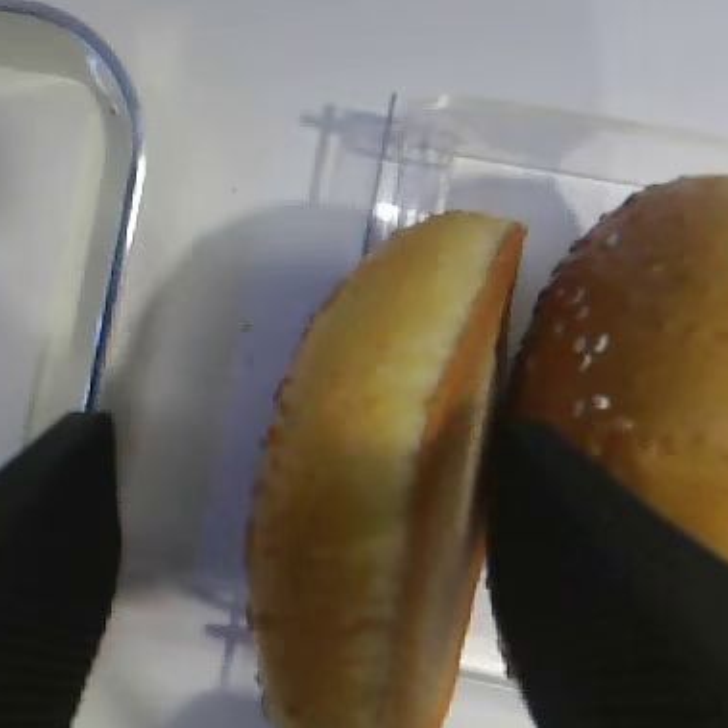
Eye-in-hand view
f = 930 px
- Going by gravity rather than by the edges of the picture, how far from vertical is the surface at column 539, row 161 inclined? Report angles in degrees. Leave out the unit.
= 89
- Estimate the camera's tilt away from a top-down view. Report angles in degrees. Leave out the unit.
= 6
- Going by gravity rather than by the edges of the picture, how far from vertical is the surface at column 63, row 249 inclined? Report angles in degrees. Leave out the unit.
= 88
